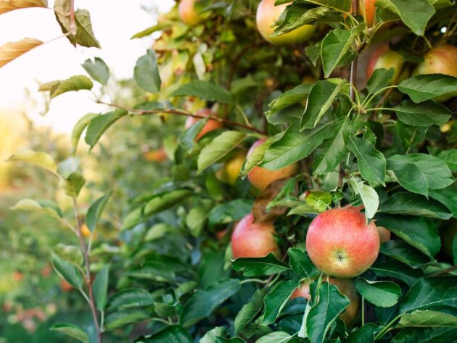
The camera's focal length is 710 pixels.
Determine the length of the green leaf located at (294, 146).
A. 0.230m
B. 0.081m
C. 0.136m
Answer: B
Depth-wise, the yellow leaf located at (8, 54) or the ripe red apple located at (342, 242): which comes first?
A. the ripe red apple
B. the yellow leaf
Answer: A
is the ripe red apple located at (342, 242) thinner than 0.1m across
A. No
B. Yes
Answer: B
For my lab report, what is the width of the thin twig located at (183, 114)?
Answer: 0.004m.
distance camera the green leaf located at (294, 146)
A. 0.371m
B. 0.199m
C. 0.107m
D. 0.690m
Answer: D
